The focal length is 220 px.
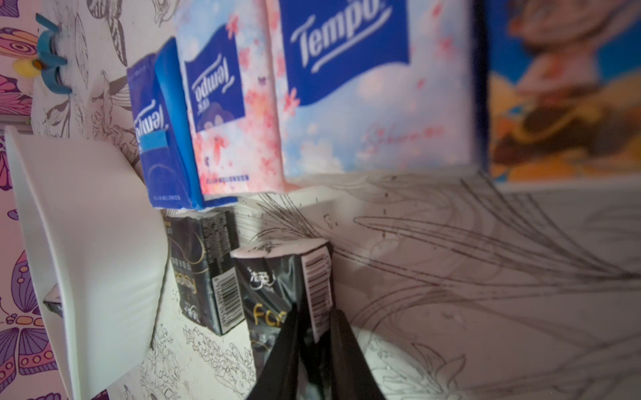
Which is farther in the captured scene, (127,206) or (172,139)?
(127,206)

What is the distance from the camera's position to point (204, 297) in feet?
0.402

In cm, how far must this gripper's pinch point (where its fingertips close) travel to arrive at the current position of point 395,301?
3.4

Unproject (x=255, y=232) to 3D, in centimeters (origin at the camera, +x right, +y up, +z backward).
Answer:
(-3.3, -1.9, -12.7)

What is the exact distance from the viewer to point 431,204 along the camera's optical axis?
0.075m

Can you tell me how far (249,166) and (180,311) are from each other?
0.193 metres

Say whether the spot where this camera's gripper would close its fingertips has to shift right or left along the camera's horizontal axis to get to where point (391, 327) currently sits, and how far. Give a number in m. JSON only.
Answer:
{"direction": "right", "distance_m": 0.030}

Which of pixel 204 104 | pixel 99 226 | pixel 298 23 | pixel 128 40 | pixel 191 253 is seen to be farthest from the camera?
pixel 128 40

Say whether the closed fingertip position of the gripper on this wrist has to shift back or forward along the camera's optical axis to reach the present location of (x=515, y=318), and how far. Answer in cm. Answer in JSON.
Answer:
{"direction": "back", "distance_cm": 2.8}

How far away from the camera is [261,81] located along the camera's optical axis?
7.1cm

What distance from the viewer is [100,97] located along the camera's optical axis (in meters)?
0.233

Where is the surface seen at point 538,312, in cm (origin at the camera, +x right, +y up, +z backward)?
(6.4, -3.1, -6.4)

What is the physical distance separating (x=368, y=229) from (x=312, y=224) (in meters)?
0.027

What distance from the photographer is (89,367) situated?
0.185 meters

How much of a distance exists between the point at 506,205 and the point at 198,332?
0.225 meters

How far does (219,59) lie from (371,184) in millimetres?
69

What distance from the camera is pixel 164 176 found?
11.5cm

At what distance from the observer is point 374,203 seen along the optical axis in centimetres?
8.6

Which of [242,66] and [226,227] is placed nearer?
[242,66]

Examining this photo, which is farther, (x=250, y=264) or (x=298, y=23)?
(x=250, y=264)

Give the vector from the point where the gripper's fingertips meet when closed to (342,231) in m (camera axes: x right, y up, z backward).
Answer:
(0.011, 0.036, -0.001)

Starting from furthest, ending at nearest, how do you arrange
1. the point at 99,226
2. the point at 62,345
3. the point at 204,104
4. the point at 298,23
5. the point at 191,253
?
the point at 62,345 > the point at 99,226 > the point at 191,253 > the point at 204,104 > the point at 298,23

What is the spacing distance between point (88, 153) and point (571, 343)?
0.961 feet

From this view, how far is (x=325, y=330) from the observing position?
8.9 cm

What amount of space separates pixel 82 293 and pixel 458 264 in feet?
0.677

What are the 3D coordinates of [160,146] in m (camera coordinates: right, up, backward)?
(-0.076, 0.023, -0.111)

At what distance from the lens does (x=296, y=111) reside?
0.212ft
